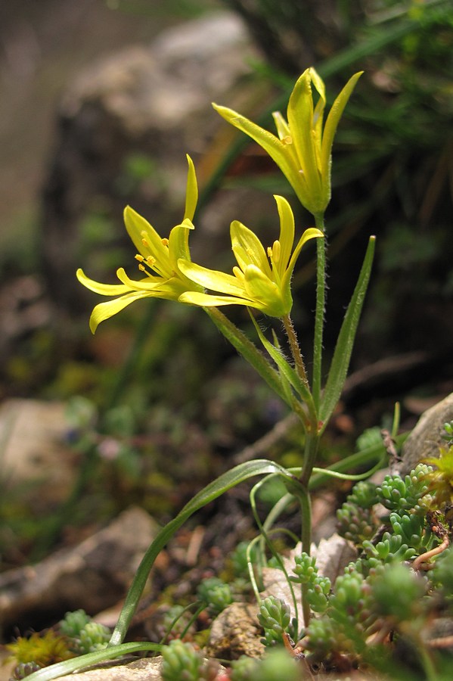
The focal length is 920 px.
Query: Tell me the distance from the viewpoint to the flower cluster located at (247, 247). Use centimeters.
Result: 10.1
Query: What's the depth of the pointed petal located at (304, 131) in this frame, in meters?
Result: 0.103
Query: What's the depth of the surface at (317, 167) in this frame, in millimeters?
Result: 104
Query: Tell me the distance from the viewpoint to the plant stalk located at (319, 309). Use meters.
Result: 0.102
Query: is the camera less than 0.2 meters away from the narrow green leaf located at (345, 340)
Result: yes
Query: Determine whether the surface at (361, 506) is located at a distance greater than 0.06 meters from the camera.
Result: yes
